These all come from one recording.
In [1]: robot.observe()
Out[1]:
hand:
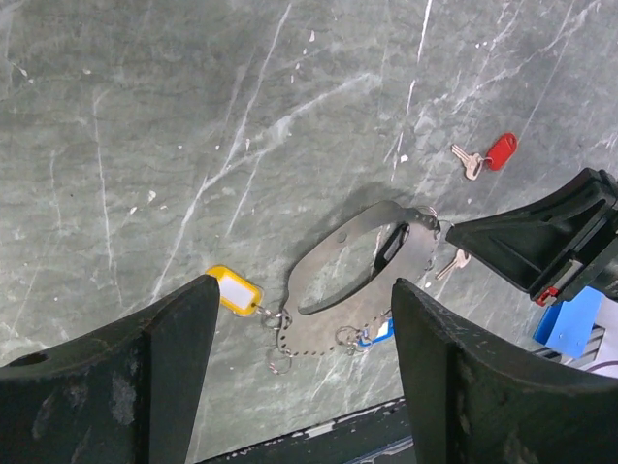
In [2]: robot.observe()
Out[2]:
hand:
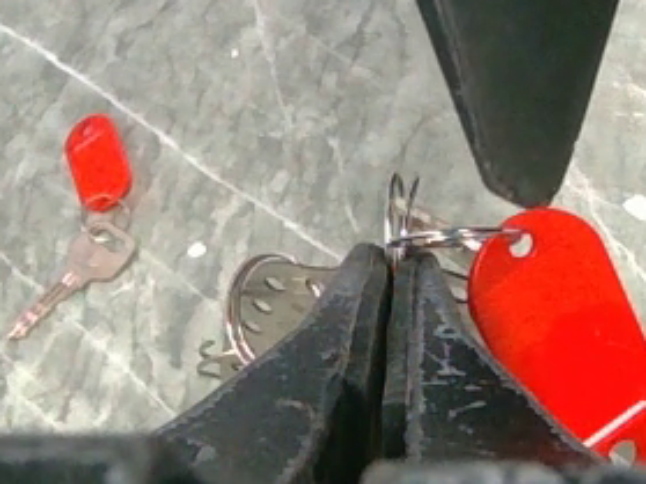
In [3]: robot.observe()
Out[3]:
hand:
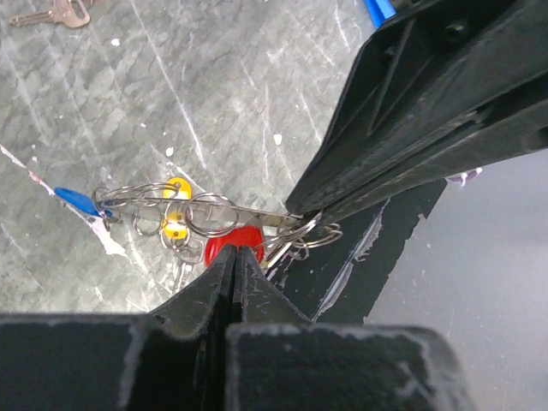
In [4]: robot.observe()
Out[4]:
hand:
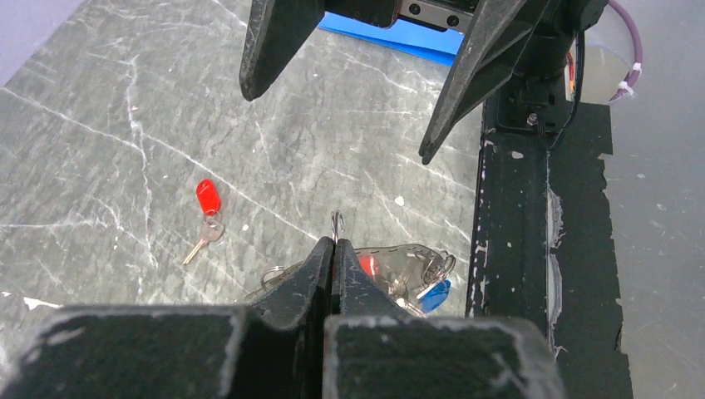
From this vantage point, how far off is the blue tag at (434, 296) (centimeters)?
30.8 centimeters
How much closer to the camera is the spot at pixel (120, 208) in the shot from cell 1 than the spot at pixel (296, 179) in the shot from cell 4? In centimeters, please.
15.1 centimeters
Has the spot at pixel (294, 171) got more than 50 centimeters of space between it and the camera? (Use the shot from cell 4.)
no
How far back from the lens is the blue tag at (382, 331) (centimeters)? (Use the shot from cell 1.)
40.3 centimeters
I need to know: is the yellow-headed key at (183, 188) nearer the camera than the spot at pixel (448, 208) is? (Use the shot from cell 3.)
yes
